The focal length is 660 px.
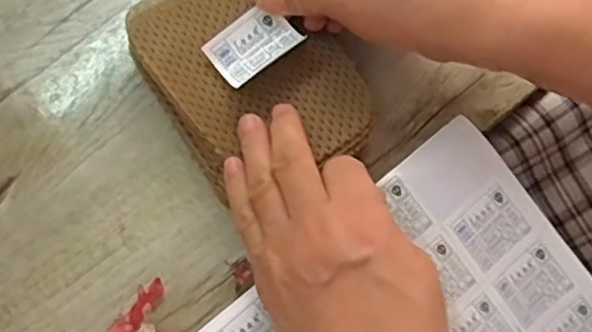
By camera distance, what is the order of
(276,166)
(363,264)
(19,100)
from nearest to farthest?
(363,264) < (276,166) < (19,100)

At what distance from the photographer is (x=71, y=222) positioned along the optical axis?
0.36 m

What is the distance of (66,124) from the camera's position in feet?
1.26

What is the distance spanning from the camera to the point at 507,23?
1.002 feet

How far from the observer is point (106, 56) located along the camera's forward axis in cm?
39.1

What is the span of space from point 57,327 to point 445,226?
21.2cm

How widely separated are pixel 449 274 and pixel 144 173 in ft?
0.58

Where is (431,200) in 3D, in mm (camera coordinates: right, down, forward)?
(72, 19, 348)

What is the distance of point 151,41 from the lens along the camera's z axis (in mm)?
354

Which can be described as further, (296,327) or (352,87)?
(352,87)

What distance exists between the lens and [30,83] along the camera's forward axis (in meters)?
0.39

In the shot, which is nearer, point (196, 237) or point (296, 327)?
point (296, 327)

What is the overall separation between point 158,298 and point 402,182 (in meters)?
0.14

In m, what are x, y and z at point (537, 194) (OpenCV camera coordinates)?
(0.146, 0.017, 0.394)

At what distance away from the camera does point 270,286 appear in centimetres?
29.4

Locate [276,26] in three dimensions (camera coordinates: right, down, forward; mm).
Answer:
(-10, -75, 354)

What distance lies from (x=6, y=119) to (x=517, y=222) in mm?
293

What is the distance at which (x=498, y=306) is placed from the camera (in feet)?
1.15

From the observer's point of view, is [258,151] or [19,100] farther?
[19,100]

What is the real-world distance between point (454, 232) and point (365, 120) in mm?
76

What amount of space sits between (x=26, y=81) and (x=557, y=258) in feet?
1.04

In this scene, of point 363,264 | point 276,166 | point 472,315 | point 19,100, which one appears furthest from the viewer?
point 19,100

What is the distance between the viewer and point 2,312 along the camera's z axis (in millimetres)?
354
